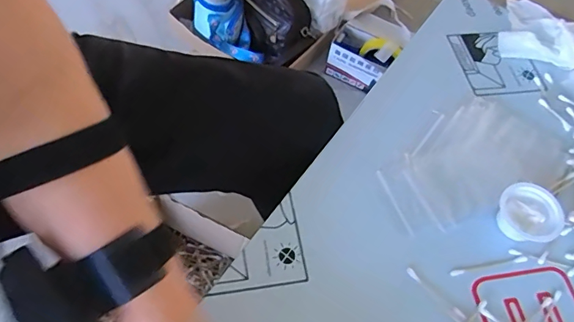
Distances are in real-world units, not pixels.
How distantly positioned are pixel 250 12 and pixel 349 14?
0.246 meters

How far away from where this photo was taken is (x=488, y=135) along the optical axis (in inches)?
17.96

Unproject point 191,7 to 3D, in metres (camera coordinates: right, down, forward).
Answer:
(-0.212, -0.341, 0.993)

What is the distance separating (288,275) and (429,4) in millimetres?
1046

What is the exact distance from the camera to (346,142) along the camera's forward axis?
1.429 feet

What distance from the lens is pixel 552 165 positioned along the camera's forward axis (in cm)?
44.3

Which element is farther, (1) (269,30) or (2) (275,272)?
(1) (269,30)

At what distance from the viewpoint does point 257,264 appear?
373 mm

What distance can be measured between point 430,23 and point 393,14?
613 mm

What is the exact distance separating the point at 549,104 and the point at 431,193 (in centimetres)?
19.1

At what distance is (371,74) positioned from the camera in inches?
40.14

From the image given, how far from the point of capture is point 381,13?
112.9 cm

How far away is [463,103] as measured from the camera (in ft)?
1.563

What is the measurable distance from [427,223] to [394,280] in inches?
2.49

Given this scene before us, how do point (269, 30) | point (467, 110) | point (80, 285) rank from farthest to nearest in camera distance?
1. point (269, 30)
2. point (467, 110)
3. point (80, 285)

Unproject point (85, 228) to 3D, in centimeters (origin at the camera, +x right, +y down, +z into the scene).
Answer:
(-11.9, 4.0, 26.4)

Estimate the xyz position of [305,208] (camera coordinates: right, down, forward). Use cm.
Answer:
(1.7, 4.2, 40.1)

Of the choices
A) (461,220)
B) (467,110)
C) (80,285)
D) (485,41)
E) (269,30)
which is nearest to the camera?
(80,285)

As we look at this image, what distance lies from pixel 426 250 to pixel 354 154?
10.9 cm

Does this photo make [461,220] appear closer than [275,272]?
No

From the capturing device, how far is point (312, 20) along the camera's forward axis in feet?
3.348

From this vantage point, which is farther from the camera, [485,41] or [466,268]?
[485,41]

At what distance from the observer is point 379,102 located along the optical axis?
47.2 cm
